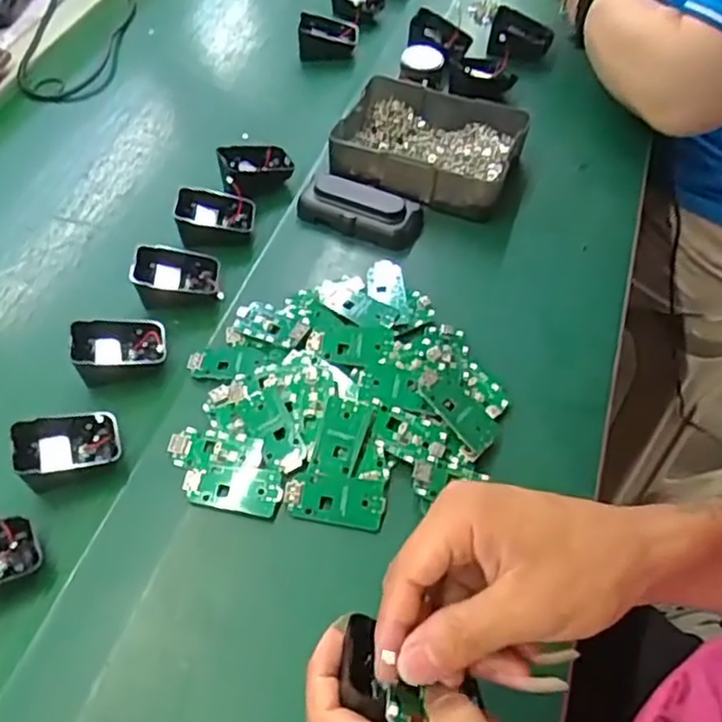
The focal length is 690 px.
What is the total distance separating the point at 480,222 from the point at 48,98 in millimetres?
523

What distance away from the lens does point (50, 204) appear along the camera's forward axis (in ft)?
2.141

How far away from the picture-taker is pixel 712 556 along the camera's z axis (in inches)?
12.11

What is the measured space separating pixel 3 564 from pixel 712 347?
2.680 ft

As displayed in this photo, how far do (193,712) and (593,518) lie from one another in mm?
250

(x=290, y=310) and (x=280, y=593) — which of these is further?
(x=290, y=310)

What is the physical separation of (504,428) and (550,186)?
0.273 metres

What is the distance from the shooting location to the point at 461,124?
26.96 inches

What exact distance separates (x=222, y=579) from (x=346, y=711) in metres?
0.160

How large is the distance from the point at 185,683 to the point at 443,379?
0.838ft

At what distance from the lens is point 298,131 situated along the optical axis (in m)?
0.928

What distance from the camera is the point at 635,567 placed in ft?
0.950

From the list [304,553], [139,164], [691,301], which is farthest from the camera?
[691,301]

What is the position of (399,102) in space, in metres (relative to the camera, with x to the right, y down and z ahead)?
(0.037, -0.257, 0.690)

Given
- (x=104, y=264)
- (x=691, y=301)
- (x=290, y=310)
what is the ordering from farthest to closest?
(x=691, y=301)
(x=104, y=264)
(x=290, y=310)

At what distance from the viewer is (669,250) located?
0.821 meters

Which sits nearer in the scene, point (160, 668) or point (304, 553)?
point (160, 668)

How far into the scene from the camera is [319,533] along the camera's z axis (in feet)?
1.447

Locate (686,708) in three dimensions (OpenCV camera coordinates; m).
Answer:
(0.224, 0.241, 0.495)

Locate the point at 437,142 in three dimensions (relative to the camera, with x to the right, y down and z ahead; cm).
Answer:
(7.2, -21.1, 67.4)

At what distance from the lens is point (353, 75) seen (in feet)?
2.735

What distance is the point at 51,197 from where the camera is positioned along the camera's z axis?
2.162 feet

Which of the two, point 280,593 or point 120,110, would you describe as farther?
point 120,110
